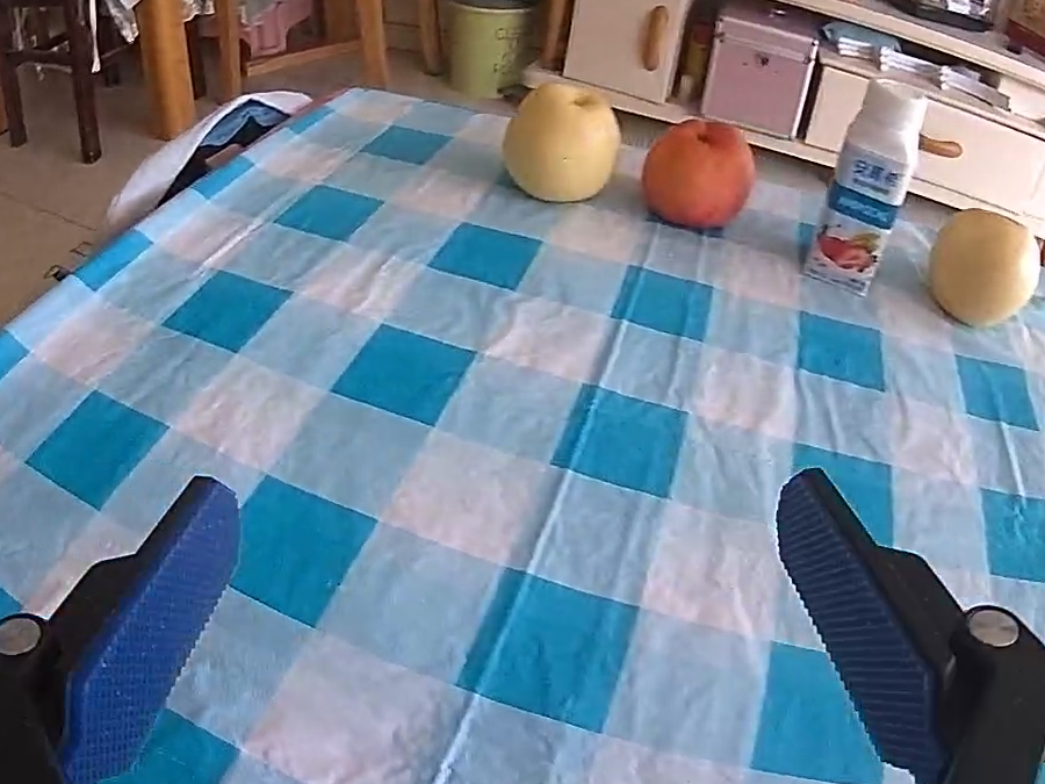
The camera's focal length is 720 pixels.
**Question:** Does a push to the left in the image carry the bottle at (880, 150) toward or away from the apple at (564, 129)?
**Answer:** toward

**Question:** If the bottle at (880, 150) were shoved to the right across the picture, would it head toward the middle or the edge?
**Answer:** the edge

